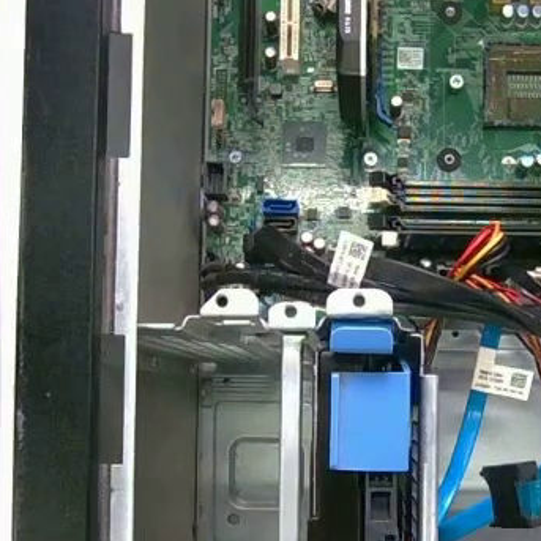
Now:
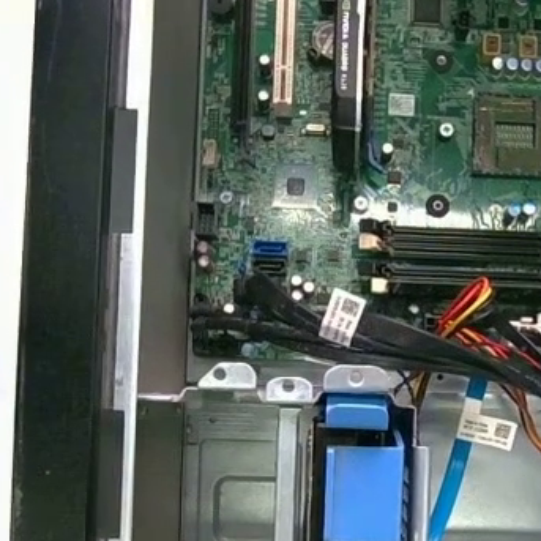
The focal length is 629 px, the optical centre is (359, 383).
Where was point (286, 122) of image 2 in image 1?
[293, 79]
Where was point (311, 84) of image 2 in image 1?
[318, 41]
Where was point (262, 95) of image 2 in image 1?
[269, 52]
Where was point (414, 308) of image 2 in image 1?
[425, 262]
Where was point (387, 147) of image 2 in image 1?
[396, 100]
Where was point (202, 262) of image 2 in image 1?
[212, 222]
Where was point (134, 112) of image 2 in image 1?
[129, 37]
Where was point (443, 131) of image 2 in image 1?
[454, 83]
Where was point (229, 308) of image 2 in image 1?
[240, 266]
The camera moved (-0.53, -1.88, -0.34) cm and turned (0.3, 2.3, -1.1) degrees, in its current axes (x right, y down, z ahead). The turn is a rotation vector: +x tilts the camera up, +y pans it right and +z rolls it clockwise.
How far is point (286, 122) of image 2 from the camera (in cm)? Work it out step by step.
Match in image 1: (293, 79)
Lens distortion: small
With the camera's turn undone = (293, 79) rotated by (-0.3, -2.3, 1.1) degrees = (273, 80)
Parallax in y = 80 - 122 = -42 px
Pixels from centre = 80 - 383 = -303 px
Depth = (focal length * move down - pixels from centre * move ahead) / parallax = (629 * (-1.88) - (-303) * (-0.34)) / (-42) = (-1182.52 - 103.02) / (-42) = -1285.54 / (-42) = 30.6 cm
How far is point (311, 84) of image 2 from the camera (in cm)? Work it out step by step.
Match in image 1: (318, 41)
Lens distortion: small
With the camera's turn undone = (318, 41) rotated by (-0.3, -2.3, 1.1) degrees = (299, 43)
Parallax in y = 43 - 84 = -41 px
Pixels from centre = 43 - 383 = -340 px
Depth = (focal length * move down - pixels from centre * move ahead) / parallax = (629 * (-1.88) - (-340) * (-0.34)) / (-41) = (-1182.52 - 115.6) / (-41) = -1298.12 / (-41) = 31.7 cm
